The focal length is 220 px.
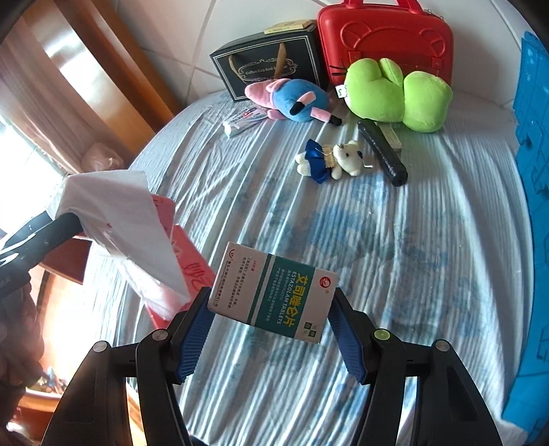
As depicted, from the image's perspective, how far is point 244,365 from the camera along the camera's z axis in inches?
10.32

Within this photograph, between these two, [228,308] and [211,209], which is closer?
[228,308]

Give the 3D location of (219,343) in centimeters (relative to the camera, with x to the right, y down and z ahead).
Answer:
(-8.5, 18.7, 29.7)

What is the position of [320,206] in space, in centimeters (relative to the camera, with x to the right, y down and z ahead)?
(7.6, -2.7, 35.9)

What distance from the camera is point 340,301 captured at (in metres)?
0.095

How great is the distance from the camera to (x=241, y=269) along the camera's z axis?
0.329 ft

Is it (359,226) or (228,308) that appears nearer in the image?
(228,308)

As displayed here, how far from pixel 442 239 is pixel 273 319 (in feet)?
0.996

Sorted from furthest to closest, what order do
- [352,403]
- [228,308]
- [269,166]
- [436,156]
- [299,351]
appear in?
[269,166], [436,156], [299,351], [352,403], [228,308]

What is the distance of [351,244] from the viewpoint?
0.301 metres

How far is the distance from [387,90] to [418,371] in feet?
1.368

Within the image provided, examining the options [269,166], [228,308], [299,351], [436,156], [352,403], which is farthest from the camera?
[269,166]

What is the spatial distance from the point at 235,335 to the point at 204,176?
386 mm

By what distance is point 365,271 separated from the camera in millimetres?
272

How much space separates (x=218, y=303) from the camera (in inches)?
3.71

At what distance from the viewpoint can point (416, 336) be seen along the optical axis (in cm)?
21.6

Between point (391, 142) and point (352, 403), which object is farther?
point (391, 142)

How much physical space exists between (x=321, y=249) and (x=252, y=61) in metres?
0.536

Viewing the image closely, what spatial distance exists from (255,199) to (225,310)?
34.1 centimetres

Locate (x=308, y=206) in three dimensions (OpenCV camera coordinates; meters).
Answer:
(0.058, -0.027, 0.367)

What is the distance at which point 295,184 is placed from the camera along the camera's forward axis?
402 mm

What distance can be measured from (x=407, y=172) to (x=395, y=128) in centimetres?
11.8

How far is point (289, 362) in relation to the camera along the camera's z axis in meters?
0.238
